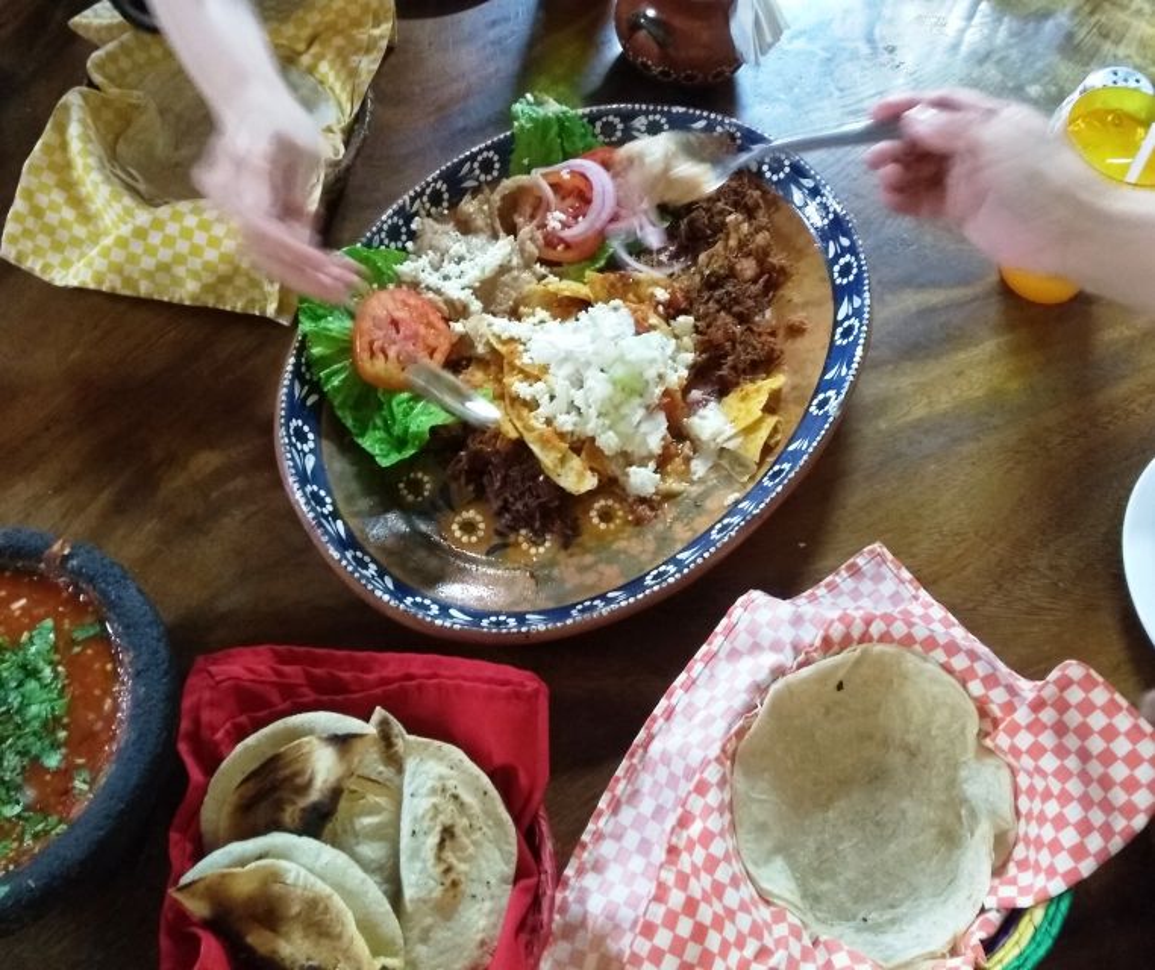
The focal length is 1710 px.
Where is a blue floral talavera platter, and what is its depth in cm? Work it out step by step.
Position in the image: (608, 555)
Edges: (349, 582), (863, 259)
Apparent size = √((863 − 349)² + (582 − 259)²) = 607 px
Actual size ≈ 33.2 cm
Depth = focal length × actual size ÷ apparent size = 1710 × 33.2 ÷ 607 = 93.5 cm
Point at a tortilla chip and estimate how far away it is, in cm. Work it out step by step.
Position in the image: (549, 447)
Edges: (505, 390), (585, 491)
Apparent size = √((585 − 505)² + (491 − 390)²) = 129 px
Actual size ≈ 7.1 cm
Depth = focal length × actual size ÷ apparent size = 1710 × 7.1 ÷ 129 = 94.1 cm
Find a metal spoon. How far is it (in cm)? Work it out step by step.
Position in the image: (719, 165)
Edges: (634, 144), (898, 126)
Apparent size = √((898 − 634)² + (144 − 126)²) = 265 px
Actual size ≈ 15.3 cm
Depth = focal length × actual size ÷ apparent size = 1710 × 15.3 ÷ 265 = 98.7 cm
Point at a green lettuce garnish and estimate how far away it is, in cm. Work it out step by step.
Position in the image: (343, 382)
Edges: (341, 250), (396, 463)
Apparent size = √((396 − 341)² + (463 − 250)²) = 220 px
Actual size ≈ 12.4 cm
Depth = focal length × actual size ÷ apparent size = 1710 × 12.4 ÷ 220 = 96.4 cm
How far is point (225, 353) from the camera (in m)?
0.993
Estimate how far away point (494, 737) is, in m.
0.826
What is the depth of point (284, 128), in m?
0.887
